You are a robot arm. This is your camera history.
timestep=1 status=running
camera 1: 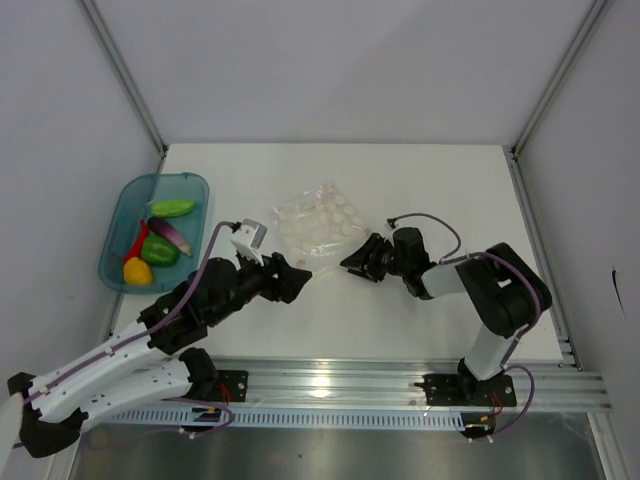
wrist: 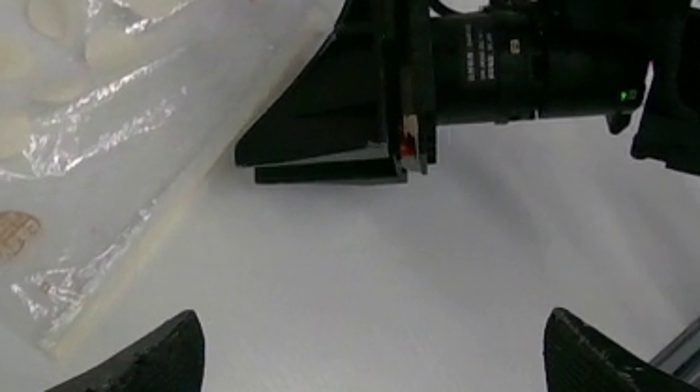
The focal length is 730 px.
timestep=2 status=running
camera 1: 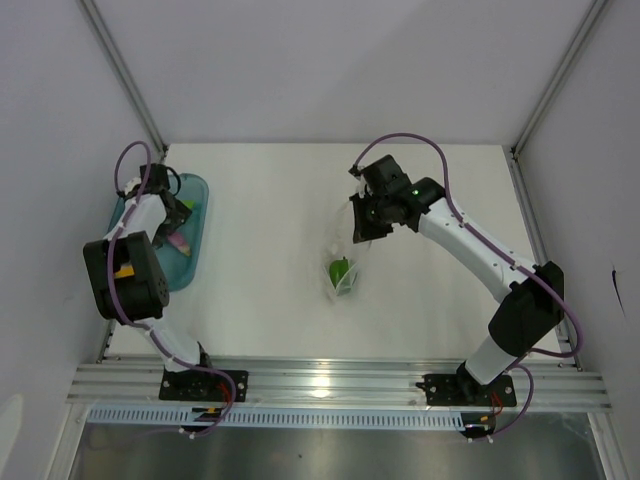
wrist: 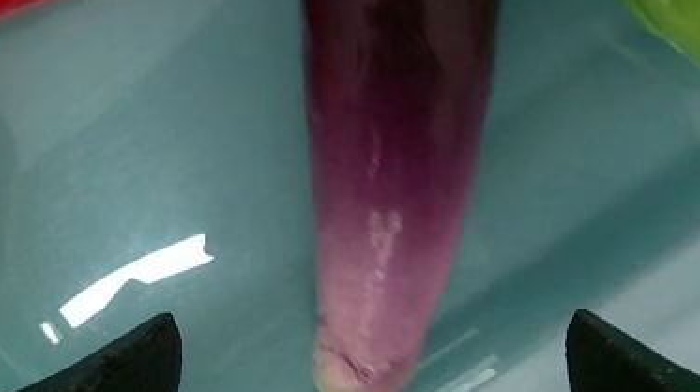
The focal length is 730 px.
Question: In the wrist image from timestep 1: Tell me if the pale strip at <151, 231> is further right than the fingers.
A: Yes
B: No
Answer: B

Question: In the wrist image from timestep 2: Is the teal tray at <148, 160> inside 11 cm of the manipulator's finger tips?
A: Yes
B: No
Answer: A

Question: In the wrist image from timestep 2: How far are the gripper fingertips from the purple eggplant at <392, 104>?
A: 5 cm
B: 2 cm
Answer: A

